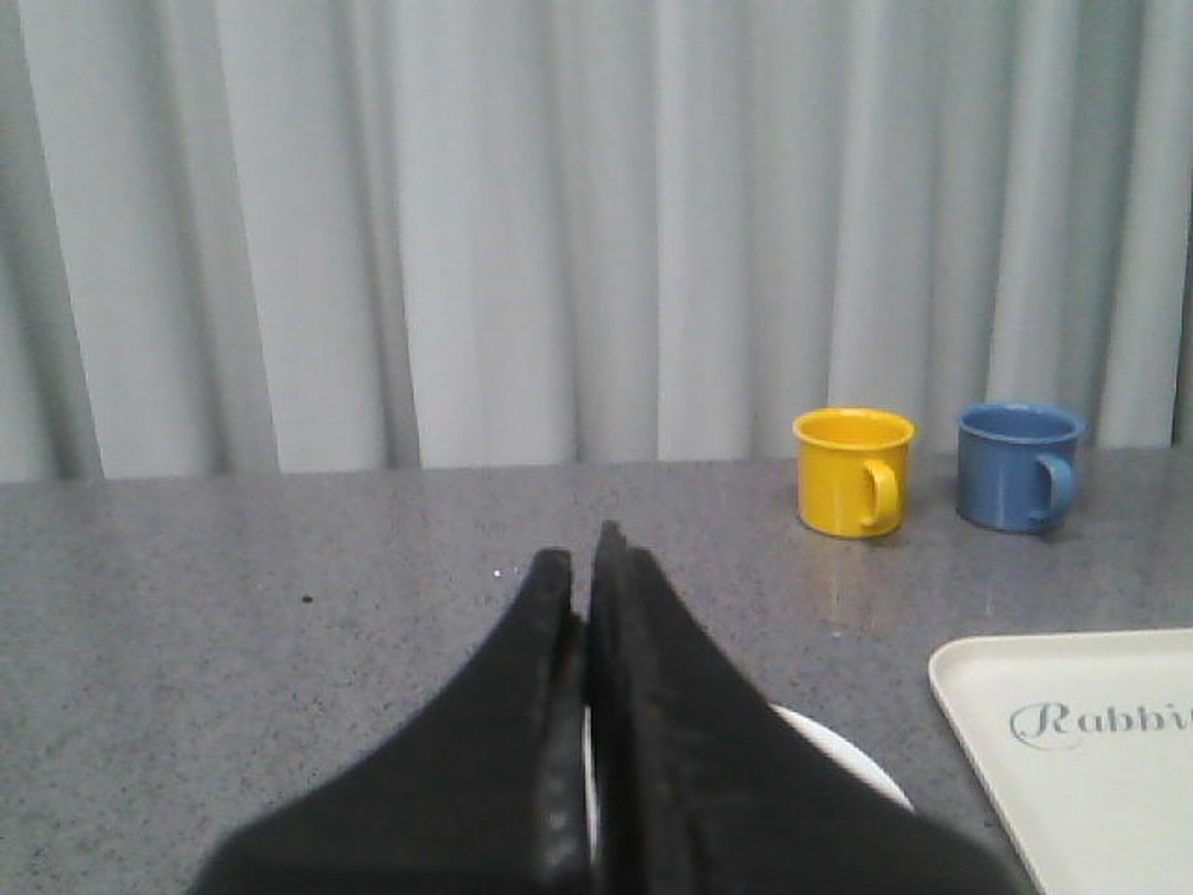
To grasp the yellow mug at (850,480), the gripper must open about 6.7 cm.
